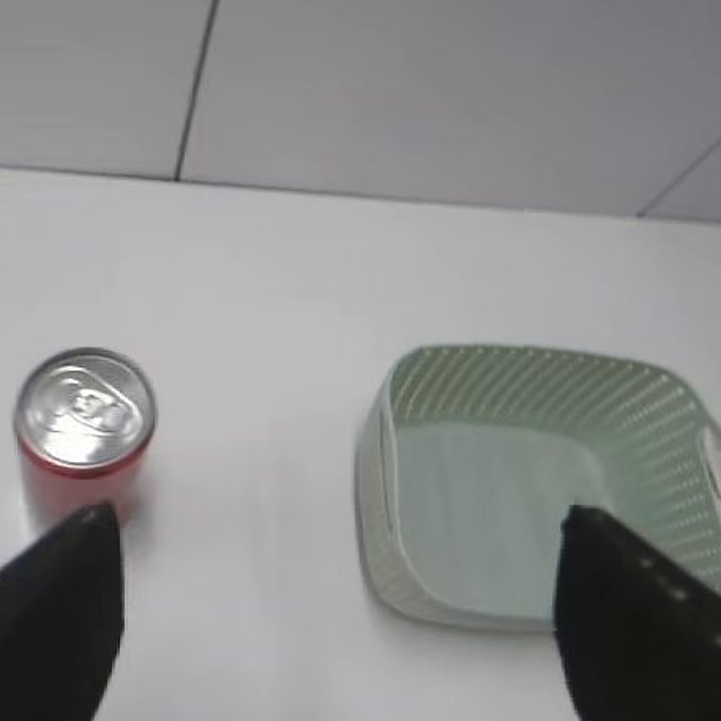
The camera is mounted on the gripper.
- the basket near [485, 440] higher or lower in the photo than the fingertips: Higher
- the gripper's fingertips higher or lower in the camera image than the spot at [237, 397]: Lower
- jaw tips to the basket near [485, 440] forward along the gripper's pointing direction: 39.1 centimetres
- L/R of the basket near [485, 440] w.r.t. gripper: Right
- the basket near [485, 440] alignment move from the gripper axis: Right 10.8 centimetres, down 17.5 centimetres
